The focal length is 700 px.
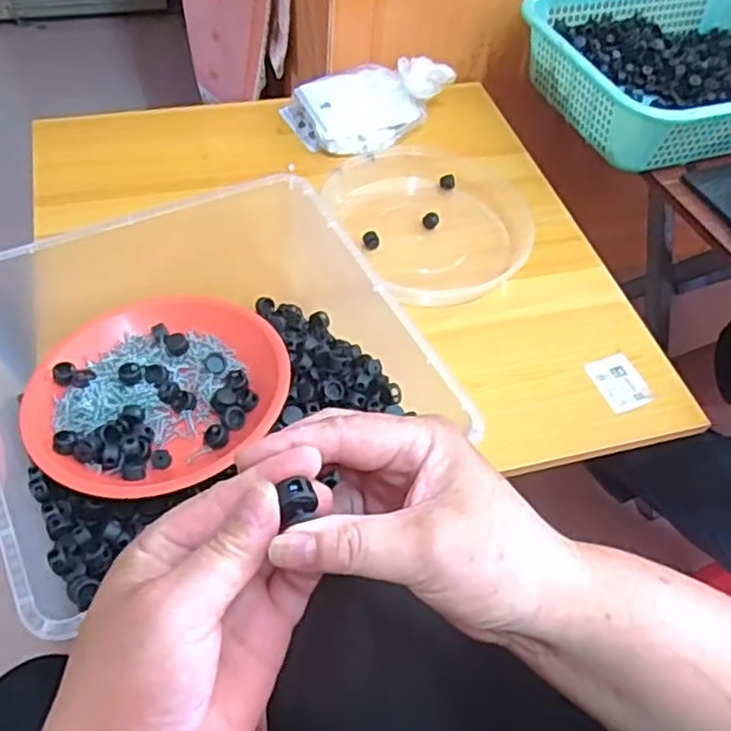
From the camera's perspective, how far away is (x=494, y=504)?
0.267 metres

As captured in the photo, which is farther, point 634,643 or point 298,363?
point 298,363

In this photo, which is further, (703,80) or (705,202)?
(703,80)

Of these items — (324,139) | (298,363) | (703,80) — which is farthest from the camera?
(703,80)

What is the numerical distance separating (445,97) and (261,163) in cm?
30.7

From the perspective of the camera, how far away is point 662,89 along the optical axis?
1.055 m

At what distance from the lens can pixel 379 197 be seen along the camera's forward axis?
834mm

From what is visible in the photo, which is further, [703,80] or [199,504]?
[703,80]

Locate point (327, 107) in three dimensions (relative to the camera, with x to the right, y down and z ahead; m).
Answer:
(-0.051, -0.345, 0.936)

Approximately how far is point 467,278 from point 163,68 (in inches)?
90.17

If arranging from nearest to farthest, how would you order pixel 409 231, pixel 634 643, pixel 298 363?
pixel 634 643, pixel 298 363, pixel 409 231

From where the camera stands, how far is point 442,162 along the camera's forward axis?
881 millimetres

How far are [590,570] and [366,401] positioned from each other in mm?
300

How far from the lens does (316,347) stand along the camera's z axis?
584 mm

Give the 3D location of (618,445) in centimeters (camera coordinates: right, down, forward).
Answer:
(24.4, 7.7, 67.5)

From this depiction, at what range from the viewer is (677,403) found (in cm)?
69.1

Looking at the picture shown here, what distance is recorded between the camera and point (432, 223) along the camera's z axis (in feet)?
2.728

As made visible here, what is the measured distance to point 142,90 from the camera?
2544 millimetres

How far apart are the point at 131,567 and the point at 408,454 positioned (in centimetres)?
11.3

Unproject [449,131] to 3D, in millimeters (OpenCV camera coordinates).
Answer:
(122, -337, 1007)

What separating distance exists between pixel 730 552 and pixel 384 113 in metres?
0.695

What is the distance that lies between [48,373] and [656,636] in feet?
1.551

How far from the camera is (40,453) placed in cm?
49.5
